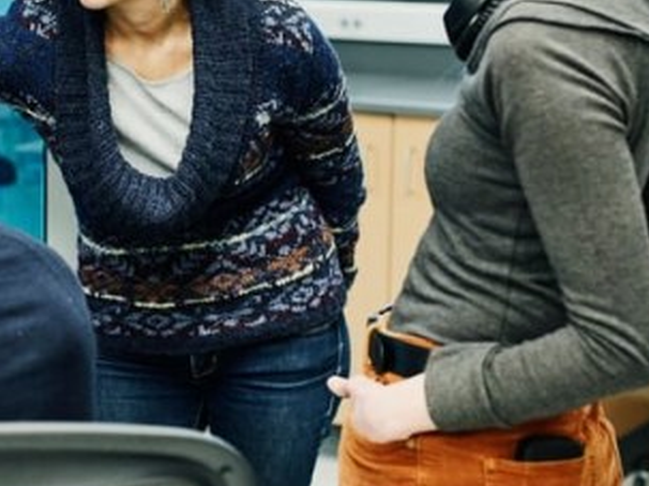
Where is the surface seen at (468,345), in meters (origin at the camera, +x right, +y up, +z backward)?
(0.12, -0.09, -1.73)

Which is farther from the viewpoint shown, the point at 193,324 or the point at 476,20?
the point at 193,324

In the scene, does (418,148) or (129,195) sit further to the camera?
(418,148)

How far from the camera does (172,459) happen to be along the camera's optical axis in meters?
1.26

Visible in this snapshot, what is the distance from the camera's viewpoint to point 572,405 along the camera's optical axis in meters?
1.69

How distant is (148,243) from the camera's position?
7.44 feet

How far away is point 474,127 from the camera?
170cm

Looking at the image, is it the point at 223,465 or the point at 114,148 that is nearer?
the point at 223,465

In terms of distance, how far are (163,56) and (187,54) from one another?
3cm

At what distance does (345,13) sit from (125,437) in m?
3.88

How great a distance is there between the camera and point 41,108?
89.4 inches

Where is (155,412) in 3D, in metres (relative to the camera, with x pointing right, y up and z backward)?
(-0.20, -0.20, -2.34)

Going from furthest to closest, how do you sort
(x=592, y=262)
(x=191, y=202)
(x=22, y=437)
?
(x=191, y=202)
(x=592, y=262)
(x=22, y=437)

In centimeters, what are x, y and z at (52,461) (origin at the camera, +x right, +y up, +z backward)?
(-17, -13, -123)

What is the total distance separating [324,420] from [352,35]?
276 cm

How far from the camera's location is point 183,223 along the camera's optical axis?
2.20 metres

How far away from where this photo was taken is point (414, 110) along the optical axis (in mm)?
4317

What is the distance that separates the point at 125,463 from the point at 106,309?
1074 millimetres

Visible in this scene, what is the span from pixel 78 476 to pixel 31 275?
24 cm

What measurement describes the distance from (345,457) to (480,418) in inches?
7.5

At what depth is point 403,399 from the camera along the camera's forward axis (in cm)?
172

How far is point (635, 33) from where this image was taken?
1646 millimetres

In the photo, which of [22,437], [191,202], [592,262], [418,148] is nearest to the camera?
[22,437]
